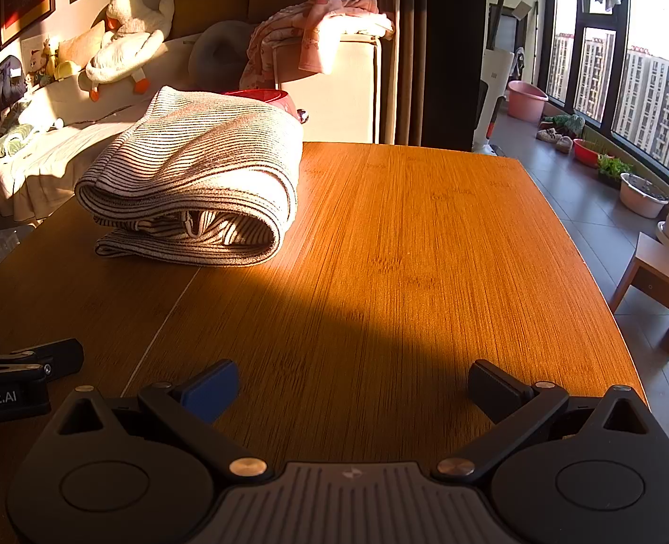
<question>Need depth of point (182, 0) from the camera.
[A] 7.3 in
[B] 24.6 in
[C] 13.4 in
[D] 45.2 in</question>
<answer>[D] 45.2 in</answer>
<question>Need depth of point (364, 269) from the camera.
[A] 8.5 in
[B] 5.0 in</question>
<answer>[A] 8.5 in</answer>
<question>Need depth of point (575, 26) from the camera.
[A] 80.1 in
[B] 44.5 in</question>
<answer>[A] 80.1 in</answer>
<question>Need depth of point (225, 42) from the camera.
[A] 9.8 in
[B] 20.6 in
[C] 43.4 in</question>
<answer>[C] 43.4 in</answer>
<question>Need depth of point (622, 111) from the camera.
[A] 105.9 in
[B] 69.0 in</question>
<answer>[B] 69.0 in</answer>
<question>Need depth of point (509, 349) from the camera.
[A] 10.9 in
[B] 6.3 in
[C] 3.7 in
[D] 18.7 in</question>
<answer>[B] 6.3 in</answer>
